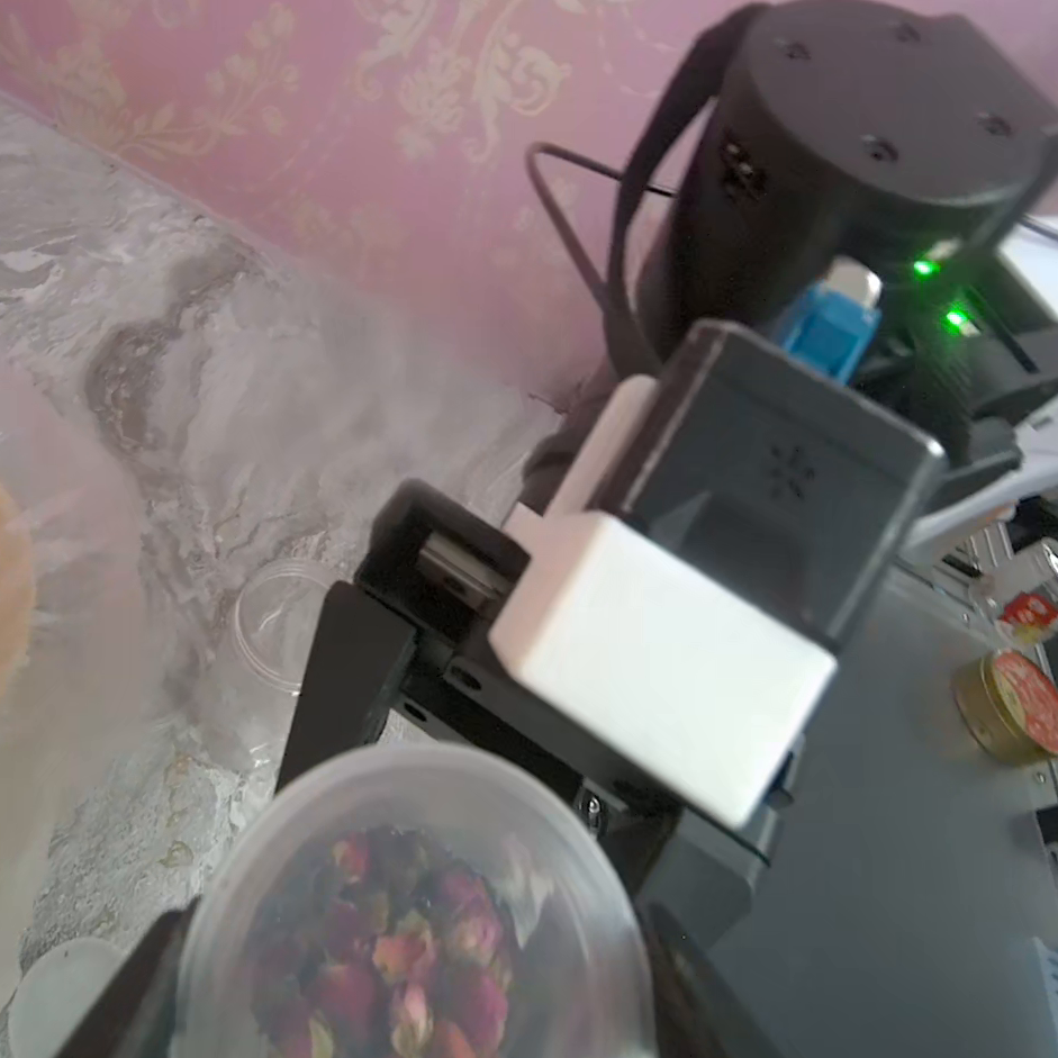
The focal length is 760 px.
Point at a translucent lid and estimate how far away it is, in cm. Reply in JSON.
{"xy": [417, 987], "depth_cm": 8.2}
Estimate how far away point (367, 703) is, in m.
0.151
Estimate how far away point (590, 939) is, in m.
0.084
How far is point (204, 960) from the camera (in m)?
0.083
